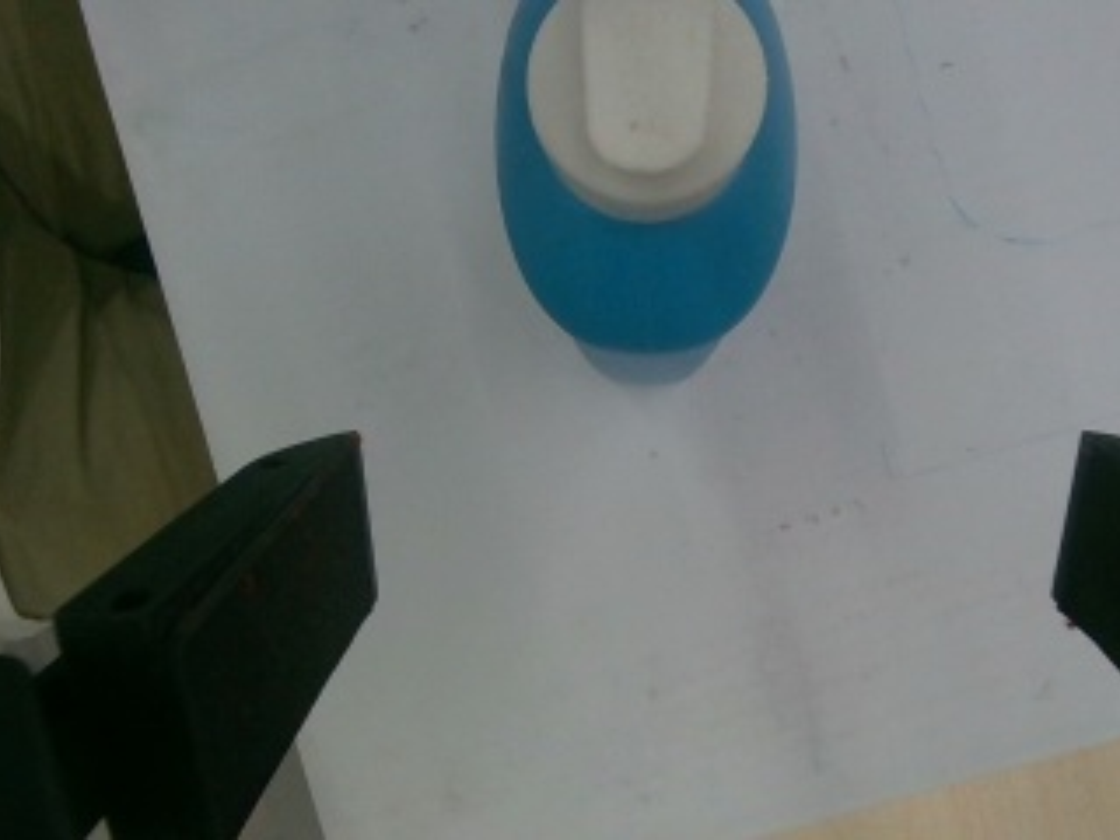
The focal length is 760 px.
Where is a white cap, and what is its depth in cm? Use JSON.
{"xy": [645, 75], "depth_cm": 9.3}
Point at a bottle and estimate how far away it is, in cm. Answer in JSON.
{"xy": [645, 148], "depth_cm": 9.3}
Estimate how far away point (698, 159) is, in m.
0.100
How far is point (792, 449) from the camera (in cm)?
29.2
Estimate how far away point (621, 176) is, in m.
0.097
